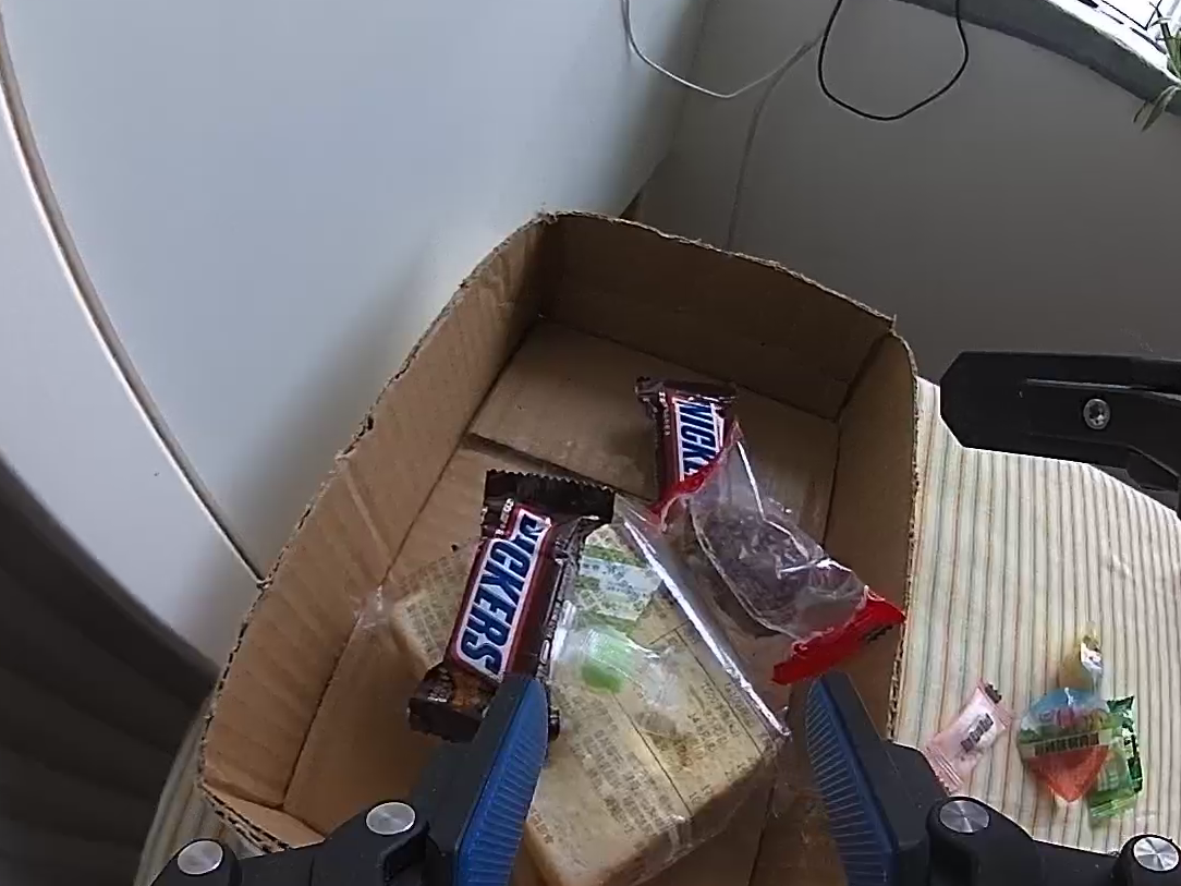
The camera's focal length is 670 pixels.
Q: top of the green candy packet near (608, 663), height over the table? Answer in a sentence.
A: It reaches 56 millimeters.
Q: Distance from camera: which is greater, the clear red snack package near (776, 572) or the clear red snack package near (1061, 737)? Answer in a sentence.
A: The more distant is the clear red snack package near (1061, 737).
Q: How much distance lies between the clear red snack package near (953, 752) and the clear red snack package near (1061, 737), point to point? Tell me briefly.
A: roughly 52 millimeters
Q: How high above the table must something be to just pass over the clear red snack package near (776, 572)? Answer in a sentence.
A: Its top is 59 millimeters up.
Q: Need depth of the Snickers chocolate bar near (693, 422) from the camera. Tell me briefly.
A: Roughly 255 millimeters.
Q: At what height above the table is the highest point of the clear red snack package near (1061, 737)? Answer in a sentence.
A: Its top is 24 millimeters up.
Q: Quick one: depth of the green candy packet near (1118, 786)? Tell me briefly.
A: Close to 235 millimeters.
